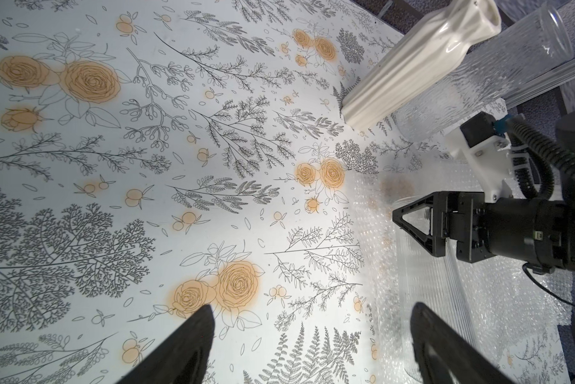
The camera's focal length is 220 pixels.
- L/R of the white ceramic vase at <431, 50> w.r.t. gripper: right
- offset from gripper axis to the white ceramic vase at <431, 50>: 12cm right and 11cm up
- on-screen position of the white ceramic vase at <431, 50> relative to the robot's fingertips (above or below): above
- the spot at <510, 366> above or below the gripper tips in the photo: below
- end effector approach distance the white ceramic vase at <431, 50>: 18cm
